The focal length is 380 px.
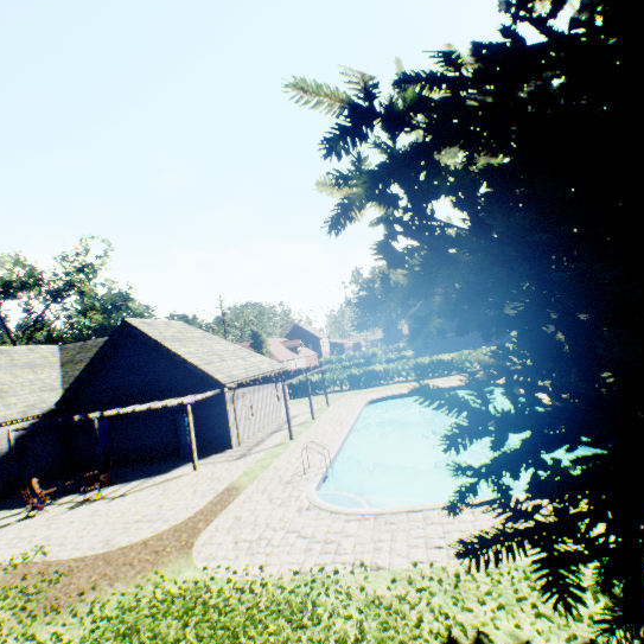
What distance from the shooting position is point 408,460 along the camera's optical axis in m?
21.4

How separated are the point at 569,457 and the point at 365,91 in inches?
724

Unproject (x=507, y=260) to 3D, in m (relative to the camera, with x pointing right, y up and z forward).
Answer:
(1.54, 0.51, 3.06)

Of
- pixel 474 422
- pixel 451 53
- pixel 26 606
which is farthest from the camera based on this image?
pixel 26 606

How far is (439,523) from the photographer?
8817 millimetres

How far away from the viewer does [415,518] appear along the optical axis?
30.4 ft

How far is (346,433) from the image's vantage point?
19599 mm

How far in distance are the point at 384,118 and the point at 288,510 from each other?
10814 mm

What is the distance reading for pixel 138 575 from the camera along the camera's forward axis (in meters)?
9.08

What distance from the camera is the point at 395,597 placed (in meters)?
6.65

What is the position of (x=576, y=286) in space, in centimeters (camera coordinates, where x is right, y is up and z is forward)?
(204, 29, 294)

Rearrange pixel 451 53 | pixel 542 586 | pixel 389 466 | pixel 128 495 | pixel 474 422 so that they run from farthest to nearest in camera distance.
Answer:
pixel 389 466
pixel 128 495
pixel 451 53
pixel 474 422
pixel 542 586

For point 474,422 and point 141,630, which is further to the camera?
point 141,630

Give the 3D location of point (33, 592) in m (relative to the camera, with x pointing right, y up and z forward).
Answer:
(-6.55, -6.15, 9.16)

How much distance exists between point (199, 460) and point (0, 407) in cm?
1052

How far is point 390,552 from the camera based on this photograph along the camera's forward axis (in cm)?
805

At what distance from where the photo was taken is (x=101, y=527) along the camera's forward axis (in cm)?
1261

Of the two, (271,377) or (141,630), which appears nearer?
(141,630)

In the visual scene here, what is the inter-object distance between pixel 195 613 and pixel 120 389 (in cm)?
1727

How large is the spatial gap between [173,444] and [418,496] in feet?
43.1

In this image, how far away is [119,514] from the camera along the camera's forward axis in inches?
533

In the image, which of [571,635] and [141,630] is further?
[141,630]

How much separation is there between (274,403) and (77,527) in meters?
15.0
